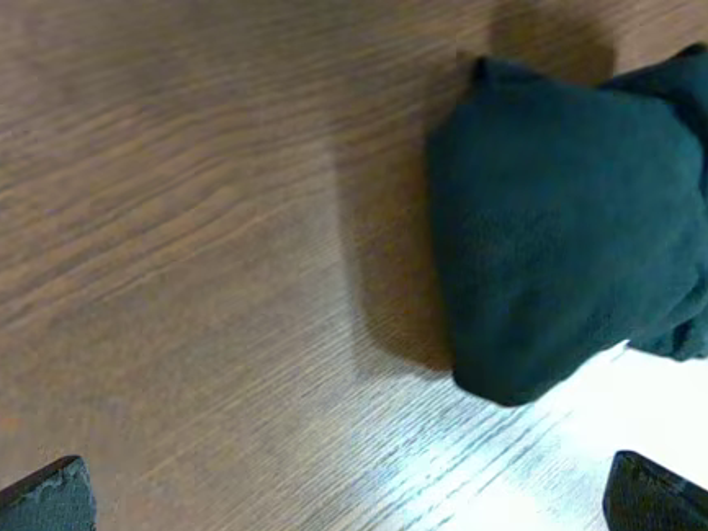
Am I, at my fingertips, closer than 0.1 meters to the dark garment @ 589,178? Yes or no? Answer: No
